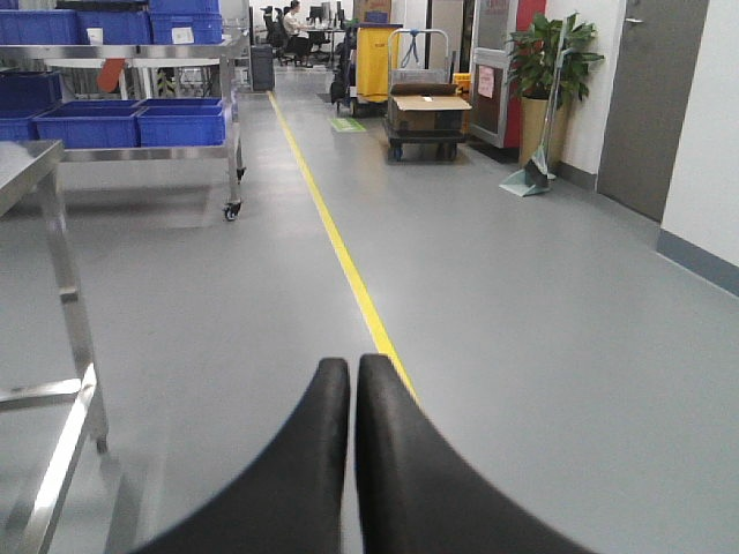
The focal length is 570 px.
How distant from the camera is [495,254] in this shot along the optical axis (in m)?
2.662

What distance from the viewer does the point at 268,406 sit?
63.48 inches

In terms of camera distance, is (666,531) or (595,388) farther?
(595,388)

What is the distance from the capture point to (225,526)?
6.2 cm

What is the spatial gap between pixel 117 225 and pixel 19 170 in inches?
81.95

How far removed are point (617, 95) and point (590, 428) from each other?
2.405 meters

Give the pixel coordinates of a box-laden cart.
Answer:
(426,136)

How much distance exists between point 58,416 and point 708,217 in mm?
2482

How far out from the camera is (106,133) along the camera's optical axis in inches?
113.36

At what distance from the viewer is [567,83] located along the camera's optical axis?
139.88 inches

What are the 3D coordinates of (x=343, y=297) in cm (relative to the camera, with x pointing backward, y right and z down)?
(-223.7, -6.0, 17.5)

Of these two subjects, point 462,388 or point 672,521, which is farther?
point 462,388

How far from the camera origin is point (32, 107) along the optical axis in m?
3.053

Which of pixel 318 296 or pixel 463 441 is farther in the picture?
pixel 318 296

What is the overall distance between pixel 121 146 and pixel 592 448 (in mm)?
2531

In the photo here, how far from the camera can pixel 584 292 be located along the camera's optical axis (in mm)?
2308

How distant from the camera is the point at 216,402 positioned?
1.626m

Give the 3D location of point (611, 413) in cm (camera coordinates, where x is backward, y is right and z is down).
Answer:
(-160.9, 70.5, 45.0)
